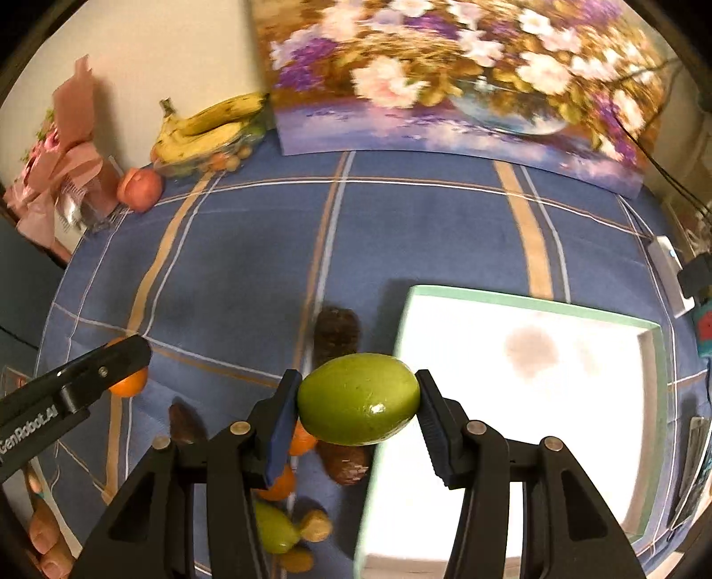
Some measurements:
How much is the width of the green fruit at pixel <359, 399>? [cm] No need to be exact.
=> 5cm.
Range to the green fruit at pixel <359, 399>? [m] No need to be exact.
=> 0.09m.
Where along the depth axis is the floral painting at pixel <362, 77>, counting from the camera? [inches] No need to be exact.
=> 9in.
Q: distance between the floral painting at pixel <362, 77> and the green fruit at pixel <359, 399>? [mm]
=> 330mm.
